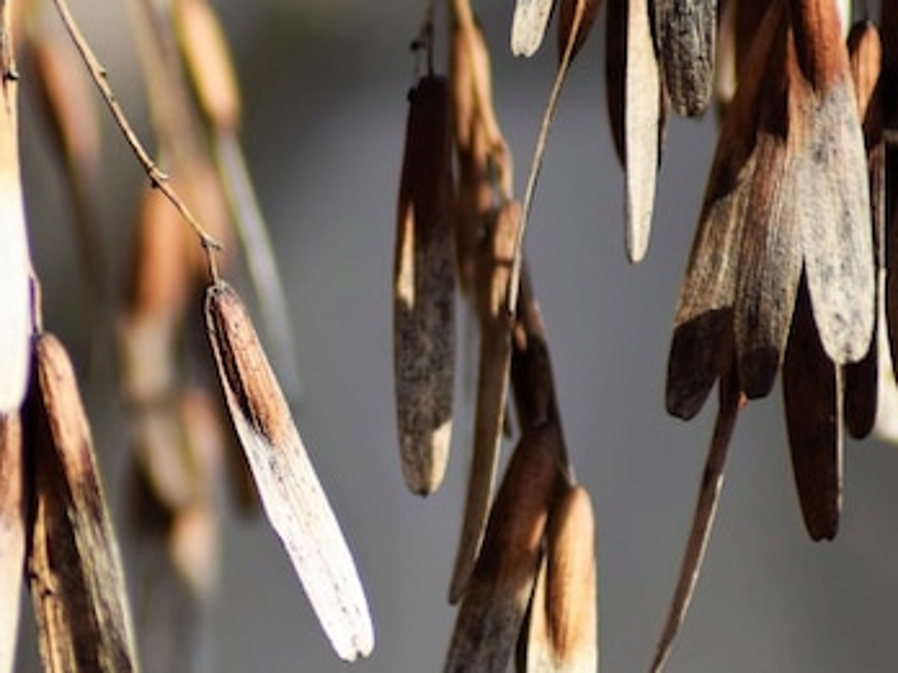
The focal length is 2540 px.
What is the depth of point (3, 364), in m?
0.179
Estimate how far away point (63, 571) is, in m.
0.184
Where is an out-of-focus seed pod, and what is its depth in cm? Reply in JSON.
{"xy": [427, 287], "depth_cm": 21.8}
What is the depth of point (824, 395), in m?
0.191
